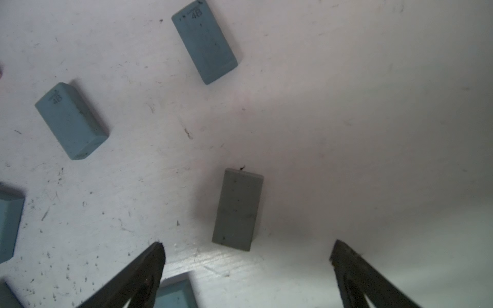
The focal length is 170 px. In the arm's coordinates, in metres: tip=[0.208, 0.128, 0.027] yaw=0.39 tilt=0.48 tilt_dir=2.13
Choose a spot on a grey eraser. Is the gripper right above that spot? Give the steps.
Grey eraser: pixel (237, 210)
Going straight down, the gripper lands at: (250, 238)
Gap right in the picture ≈ -0.008 m
Gap up in the picture ≈ 0.016 m
Picture right, in the arm's axes = (cos(yaw), sin(yaw)) = (cos(0.39), sin(0.39)) = (0.925, 0.380)
Picture up, in the arm's axes = (-sin(yaw), cos(yaw)) = (-0.380, 0.925)
Move = gap right × picture right + gap up × picture up = -0.008 × (0.925, 0.380) + 0.016 × (-0.380, 0.925) = (-0.013, 0.012) m
Goal = tip + move = (0.208, 0.128) + (-0.013, 0.012) = (0.195, 0.140) m
Distance to move = √((-0.013)² + 0.012²) = 0.018 m
Lined up (within 0.02 m)? 0.018 < 0.02, so yes
